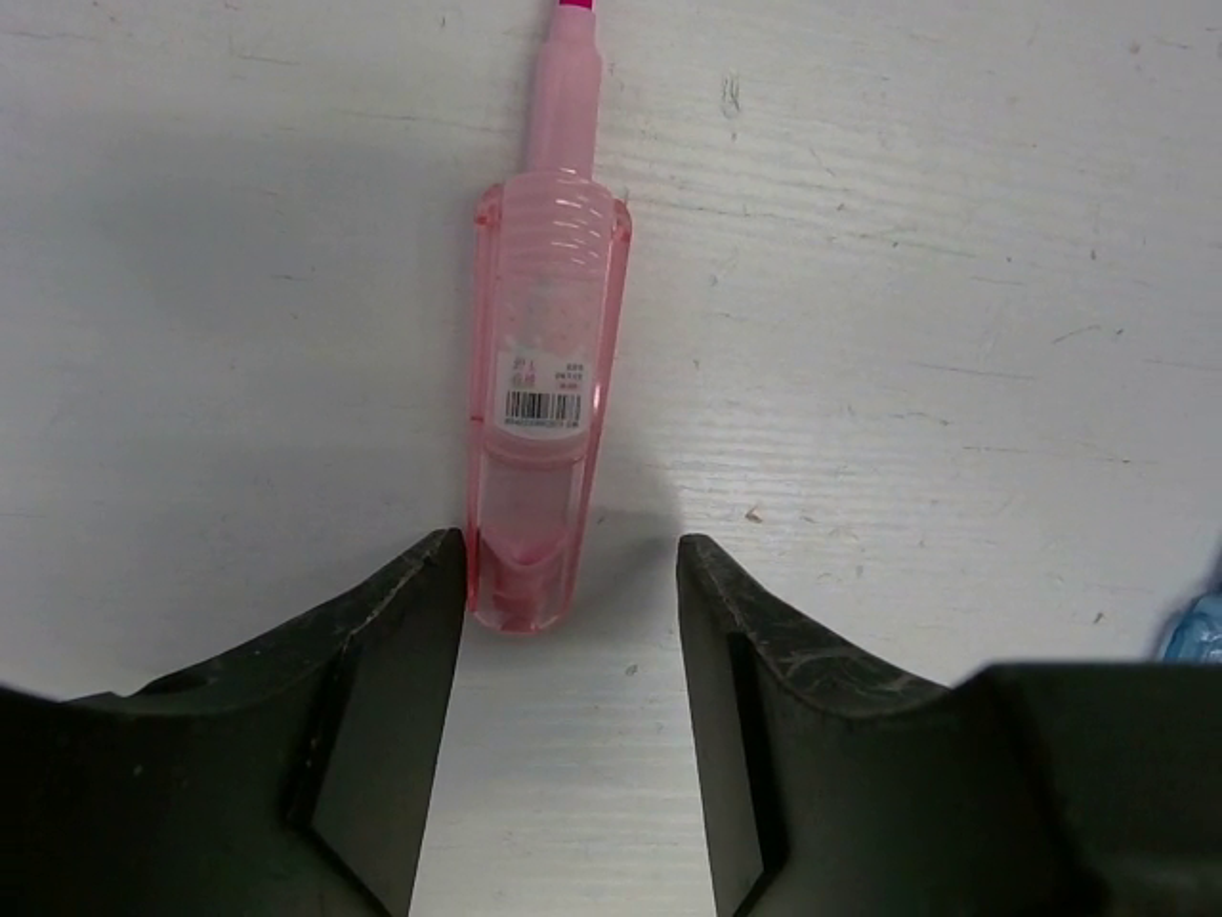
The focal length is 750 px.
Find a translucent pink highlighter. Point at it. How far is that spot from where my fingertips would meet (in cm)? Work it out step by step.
Where the fingertips would meet: at (569, 550), depth ≈ 14.9 cm
Translucent pink highlighter: at (554, 239), depth ≈ 12.4 cm
Ahead = object depth - fingertip depth = 12.4 - 14.9 = -2.5 cm
Right of the fingertips ≈ -0.2 cm
Down from the fingertips ≈ -5.4 cm
Distance = √(ahead² + right² + down²) = √((-2.5)² + (-0.2)² + (-5.4)²) = 6.0 cm
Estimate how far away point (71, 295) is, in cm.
12.7
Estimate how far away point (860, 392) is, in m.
0.153
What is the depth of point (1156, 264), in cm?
15.4
